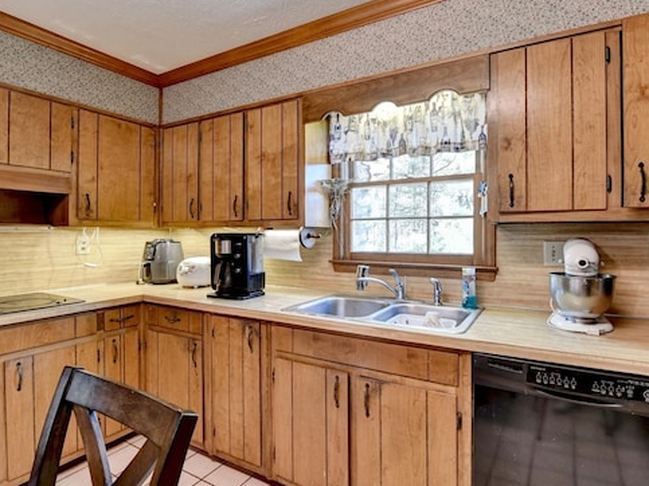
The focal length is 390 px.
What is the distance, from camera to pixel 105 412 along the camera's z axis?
0.87 metres

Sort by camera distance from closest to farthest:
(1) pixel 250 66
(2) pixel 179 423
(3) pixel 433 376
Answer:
(2) pixel 179 423 < (3) pixel 433 376 < (1) pixel 250 66

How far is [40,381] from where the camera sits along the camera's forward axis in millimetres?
2025

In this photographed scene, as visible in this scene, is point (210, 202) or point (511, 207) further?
point (210, 202)

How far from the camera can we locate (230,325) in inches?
81.6

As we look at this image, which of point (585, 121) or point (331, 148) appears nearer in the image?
point (585, 121)

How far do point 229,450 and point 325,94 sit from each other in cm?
200

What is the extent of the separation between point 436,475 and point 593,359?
738 mm

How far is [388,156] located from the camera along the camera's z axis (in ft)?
6.95

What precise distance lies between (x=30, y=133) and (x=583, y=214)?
9.33ft

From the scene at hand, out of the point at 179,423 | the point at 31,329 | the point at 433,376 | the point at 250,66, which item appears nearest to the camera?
the point at 179,423

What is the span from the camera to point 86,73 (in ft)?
8.49

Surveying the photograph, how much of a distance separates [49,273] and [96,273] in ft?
0.99

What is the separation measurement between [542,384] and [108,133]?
282 cm

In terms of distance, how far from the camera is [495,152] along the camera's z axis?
1714 millimetres

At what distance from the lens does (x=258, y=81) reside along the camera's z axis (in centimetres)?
249

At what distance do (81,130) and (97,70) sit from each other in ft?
1.53

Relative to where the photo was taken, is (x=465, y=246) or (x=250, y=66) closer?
(x=465, y=246)

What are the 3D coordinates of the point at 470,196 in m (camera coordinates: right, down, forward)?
(0.79, -0.25, 2.07)

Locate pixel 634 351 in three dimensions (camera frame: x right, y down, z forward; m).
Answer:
(1.00, 0.35, 1.23)

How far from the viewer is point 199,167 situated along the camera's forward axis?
2.73 meters

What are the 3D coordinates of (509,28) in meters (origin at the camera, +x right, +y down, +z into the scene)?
(0.82, -0.94, 1.68)

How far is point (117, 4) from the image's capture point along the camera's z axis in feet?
6.83
